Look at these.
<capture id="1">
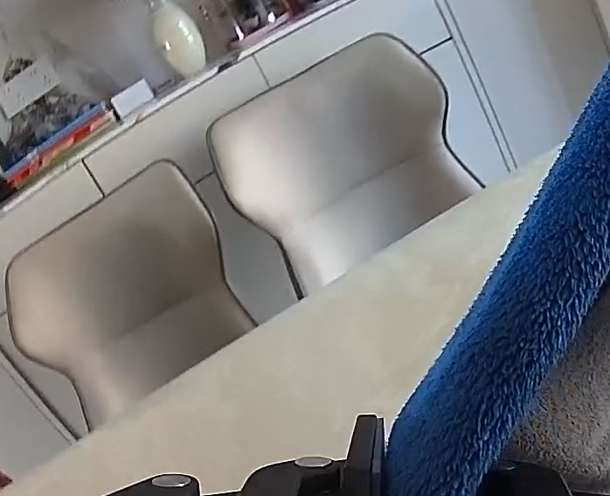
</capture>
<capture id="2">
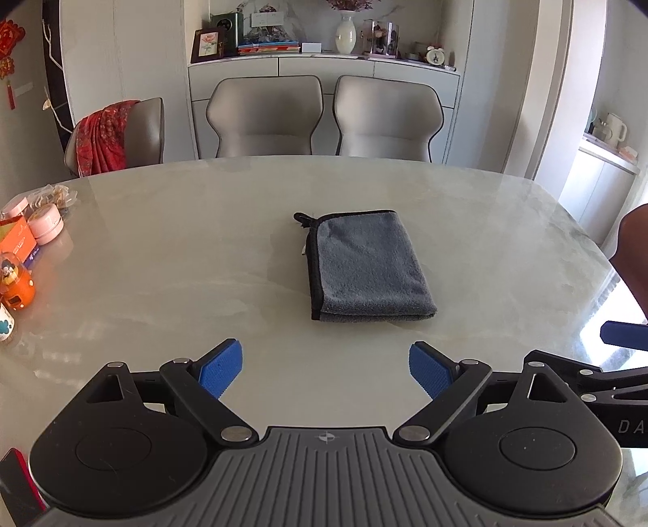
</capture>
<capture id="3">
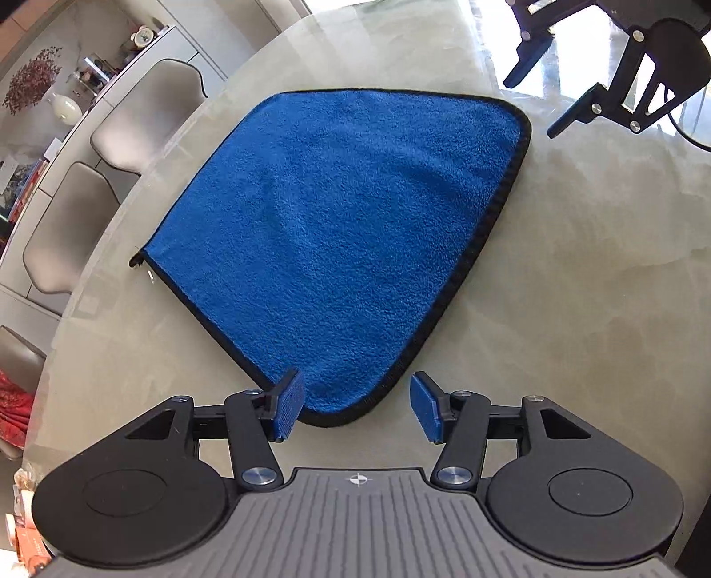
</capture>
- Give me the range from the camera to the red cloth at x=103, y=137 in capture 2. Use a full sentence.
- The red cloth at x=103, y=137 in capture 2 lies at roughly 77.0 cm from the camera.
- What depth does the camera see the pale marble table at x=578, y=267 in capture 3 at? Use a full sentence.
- The pale marble table at x=578, y=267 in capture 3 has a depth from the camera of 15.3 cm.
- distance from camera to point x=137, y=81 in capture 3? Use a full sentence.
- The depth of point x=137, y=81 in capture 3 is 82.7 cm.
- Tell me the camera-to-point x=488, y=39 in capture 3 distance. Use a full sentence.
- Relative to the camera, point x=488, y=39 in capture 3 sits at a depth of 23.7 cm.
